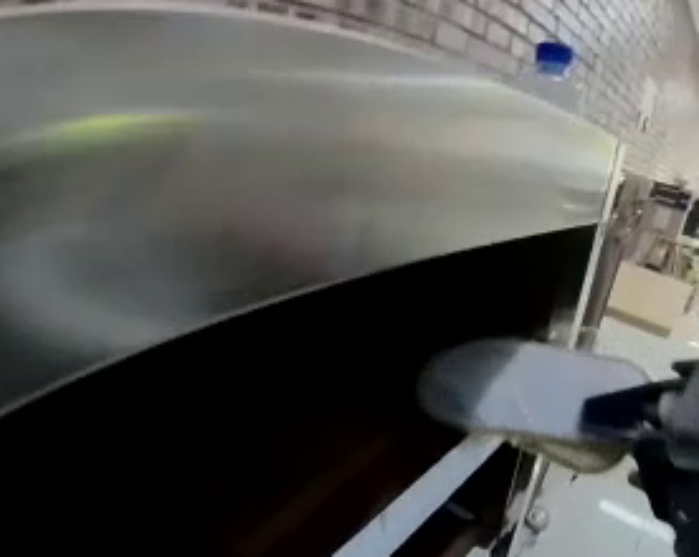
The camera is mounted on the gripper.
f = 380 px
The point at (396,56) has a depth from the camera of 12.2 centimeters.
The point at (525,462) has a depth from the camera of 44.9 centimeters.
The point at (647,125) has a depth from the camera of 192.9 centimeters.
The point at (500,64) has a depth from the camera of 96.0 centimeters.
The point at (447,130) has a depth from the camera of 14.7 centimeters.
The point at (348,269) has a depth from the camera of 13.3 centimeters.
